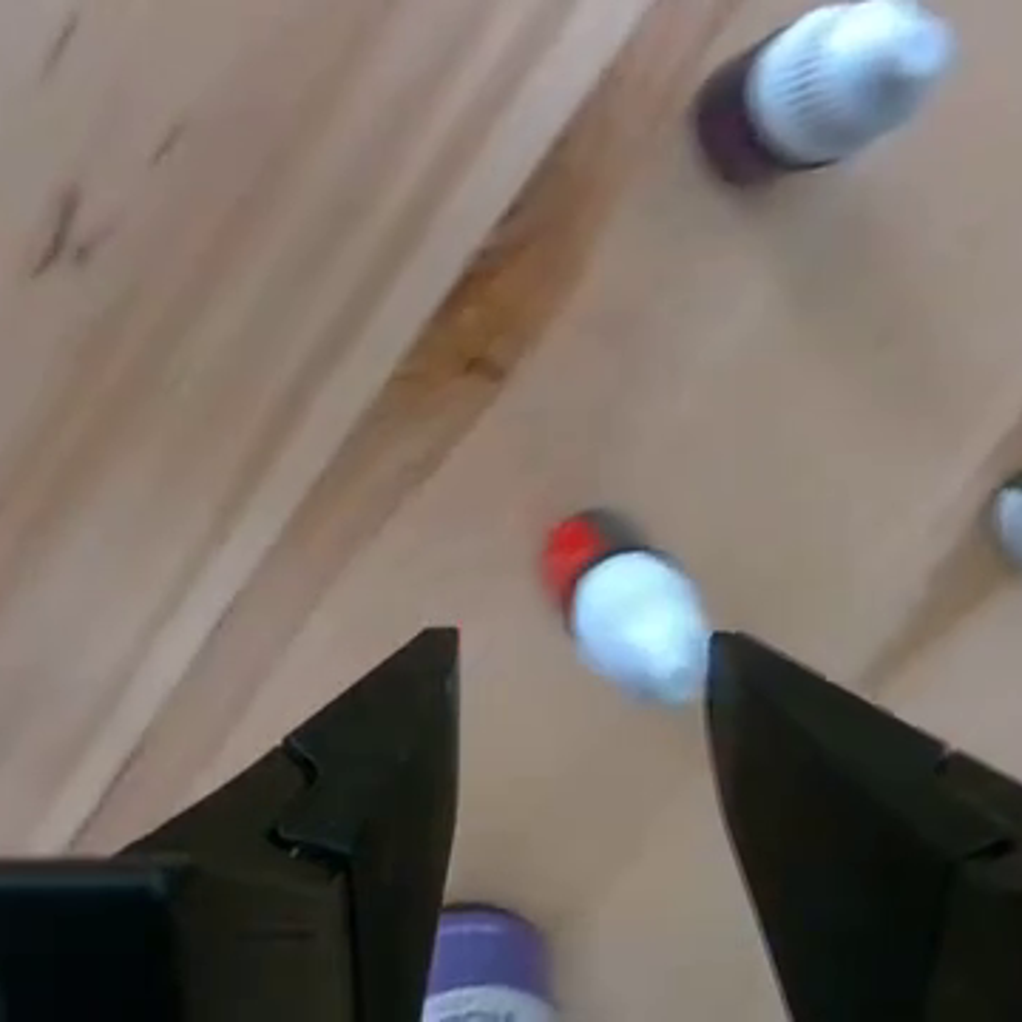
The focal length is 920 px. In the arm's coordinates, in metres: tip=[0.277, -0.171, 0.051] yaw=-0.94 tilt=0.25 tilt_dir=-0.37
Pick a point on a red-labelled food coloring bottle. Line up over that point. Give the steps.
Red-labelled food coloring bottle: at (623, 606)
Spot straight below the gripper: (560, 628)
Error right in the image ≈ 0.007 m
Error up in the image ≈ 0.004 m
Image right, in the arm's axes = (cos(yaw), sin(yaw)) = (cos(-0.94), sin(-0.94)) = (0.590, -0.808)
Image up, in the arm's axes = (-sin(yaw), cos(yaw)) = (0.808, 0.590)
Move = error right * image right + error up * image up = 0.007 * (0.590, -0.808) + 0.004 * (0.808, 0.590) = (0.007, -0.003) m
New position = tip + move = (0.277, -0.171) + (0.007, -0.003) = (0.284, -0.174) m
Distance to move = sqrt(0.007^2 + (-0.003)^2) = 0.008 m
Lined up before moving (within 0.02 m)? 0.008 < 0.02, so yes
